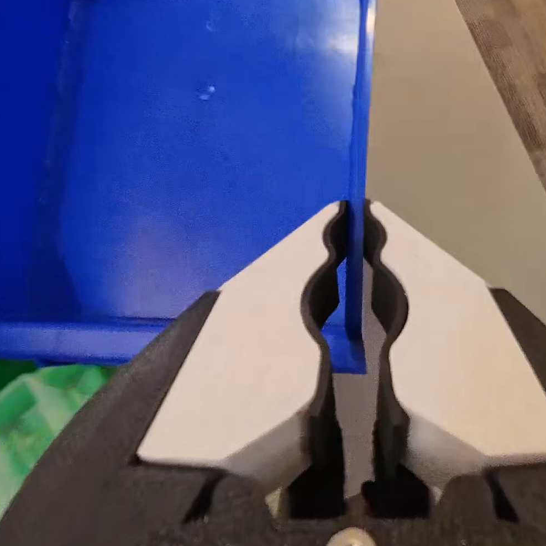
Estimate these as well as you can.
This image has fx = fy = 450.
Straight-line distance, the green bin seen at <1, 438> to the table seen at <431, 122>? Tell me briefly. Answer: About 21.1 inches.
What distance is there between the surface at <534, 120> and the surface at <524, 166>? Tell me briefly. Answer: approx 37.5 inches
Is the surface at <246, 2> further back in the scene than the table seen at <431, 122>? Answer: no
Which of the green bin seen at <1, 438> or the surface at <147, 478> is the shorter distance from the camera? Tell me briefly. Answer: The surface at <147, 478>, by the look of it.
Estimate the distance that separates the surface at <147, 478> and the surface at <246, 2>. Tell me briefly. Answer: I'd say 10.4 inches.
